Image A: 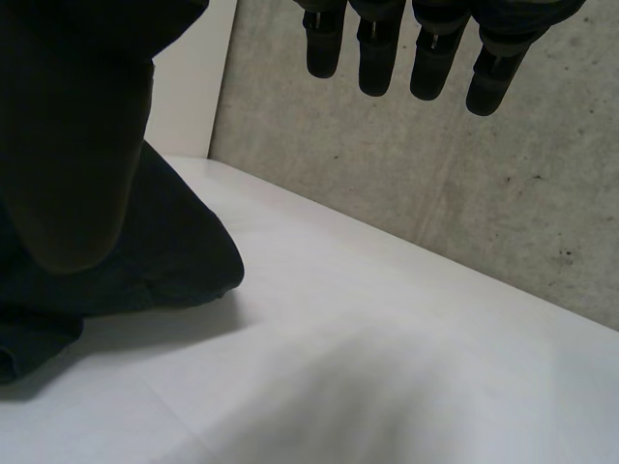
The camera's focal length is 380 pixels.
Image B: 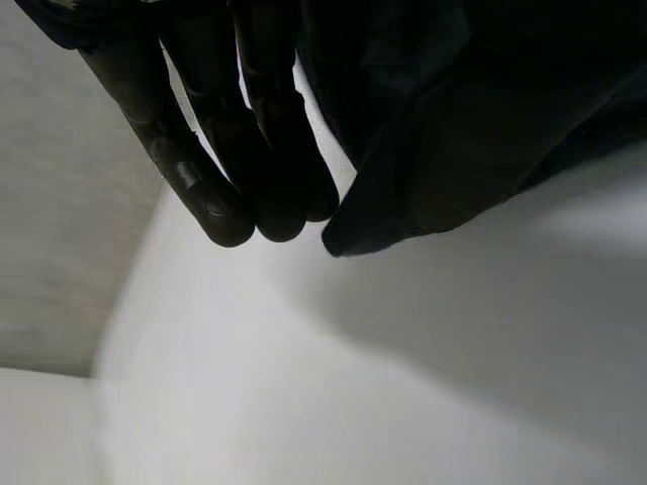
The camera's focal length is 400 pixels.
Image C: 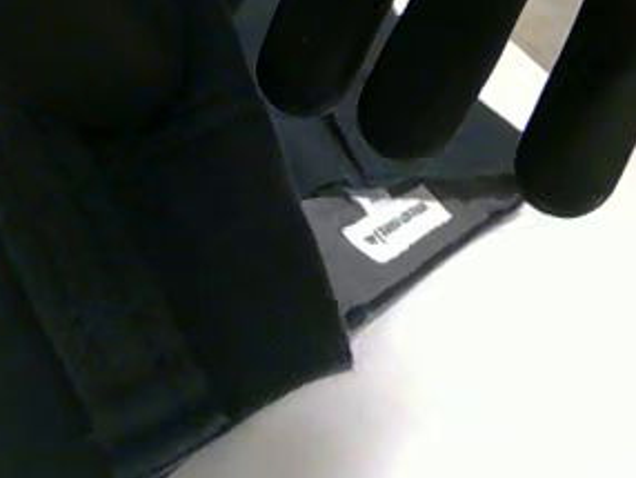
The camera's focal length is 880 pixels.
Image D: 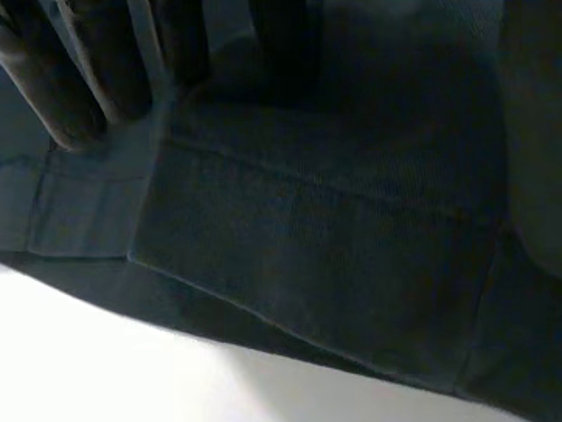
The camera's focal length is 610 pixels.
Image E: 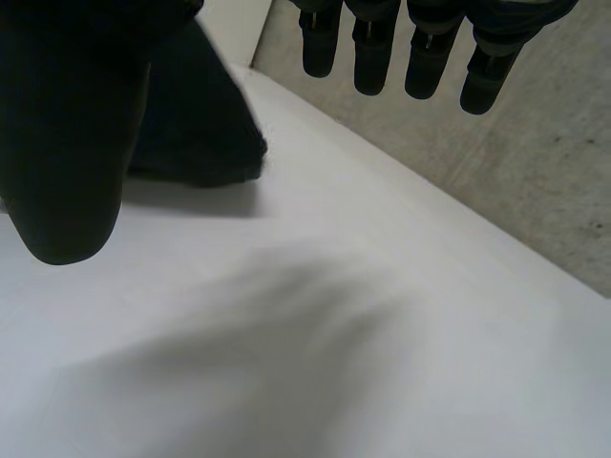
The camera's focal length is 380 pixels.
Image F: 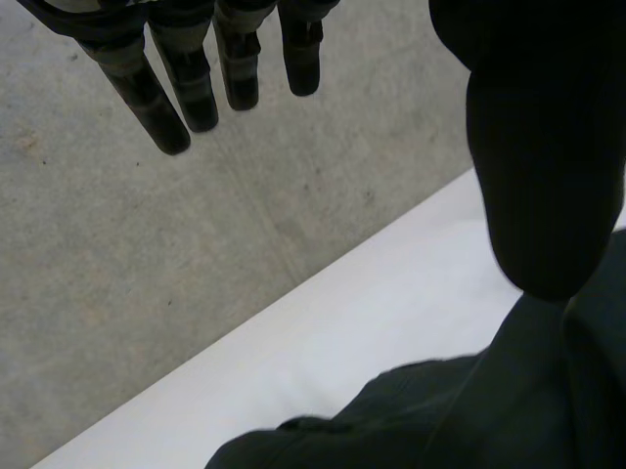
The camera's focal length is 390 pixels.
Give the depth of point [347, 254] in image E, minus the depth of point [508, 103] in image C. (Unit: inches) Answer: -8.9 inches.
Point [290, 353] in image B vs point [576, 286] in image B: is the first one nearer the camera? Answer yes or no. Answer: No.
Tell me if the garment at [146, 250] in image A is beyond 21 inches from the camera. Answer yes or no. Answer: No.
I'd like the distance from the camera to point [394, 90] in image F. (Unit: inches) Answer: 30.8 inches.
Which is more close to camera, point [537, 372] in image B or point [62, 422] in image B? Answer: Point [537, 372] in image B.
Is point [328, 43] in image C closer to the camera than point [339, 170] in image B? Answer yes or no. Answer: Yes.
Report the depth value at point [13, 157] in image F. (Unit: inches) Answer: 21.1 inches.
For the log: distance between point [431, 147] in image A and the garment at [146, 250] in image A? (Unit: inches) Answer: 21.5 inches.
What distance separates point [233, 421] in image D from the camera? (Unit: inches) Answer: 9.4 inches.
